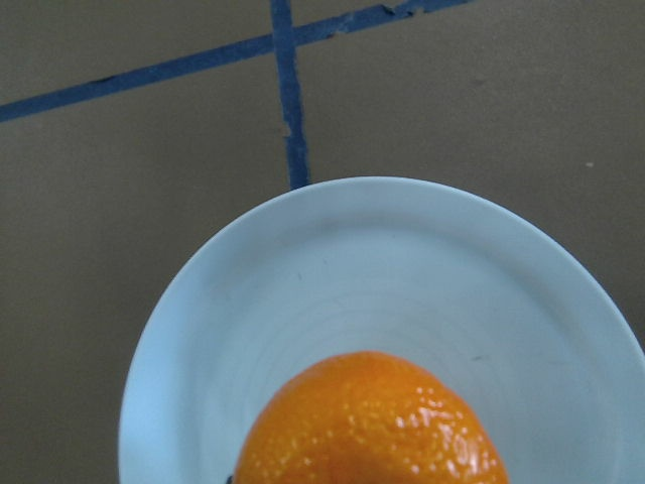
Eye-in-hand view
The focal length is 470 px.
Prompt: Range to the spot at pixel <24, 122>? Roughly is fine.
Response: 0.25 m

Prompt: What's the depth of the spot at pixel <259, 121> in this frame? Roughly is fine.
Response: 0.21 m

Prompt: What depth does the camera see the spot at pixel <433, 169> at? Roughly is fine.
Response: 0.19 m

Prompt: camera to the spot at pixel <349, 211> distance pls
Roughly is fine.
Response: 0.19 m

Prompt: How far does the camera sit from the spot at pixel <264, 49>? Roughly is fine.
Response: 0.22 m

